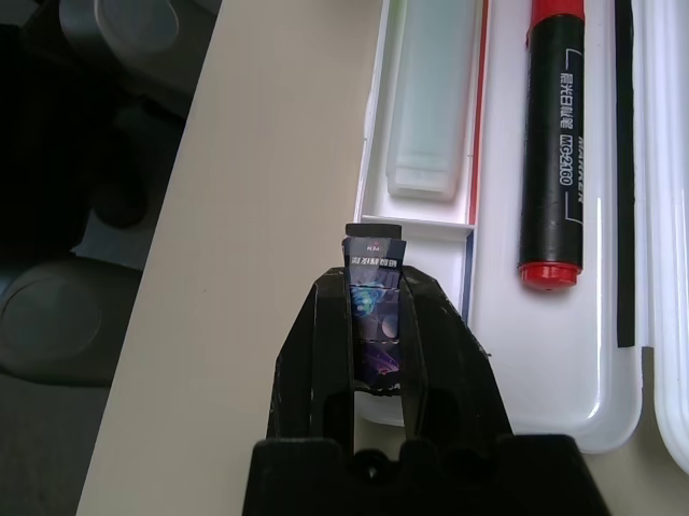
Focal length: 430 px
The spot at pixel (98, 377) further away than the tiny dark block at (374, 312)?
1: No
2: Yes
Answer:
2
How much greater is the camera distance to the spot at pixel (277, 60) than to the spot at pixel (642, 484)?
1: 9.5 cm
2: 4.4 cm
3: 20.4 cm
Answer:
2
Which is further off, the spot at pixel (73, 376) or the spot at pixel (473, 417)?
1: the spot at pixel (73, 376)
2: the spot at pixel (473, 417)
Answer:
1
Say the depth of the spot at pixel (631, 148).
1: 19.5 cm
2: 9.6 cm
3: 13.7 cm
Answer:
3
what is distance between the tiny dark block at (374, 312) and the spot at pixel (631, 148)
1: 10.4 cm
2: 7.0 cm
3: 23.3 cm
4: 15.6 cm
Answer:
1
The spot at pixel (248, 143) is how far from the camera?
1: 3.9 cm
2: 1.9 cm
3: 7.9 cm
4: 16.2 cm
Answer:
4
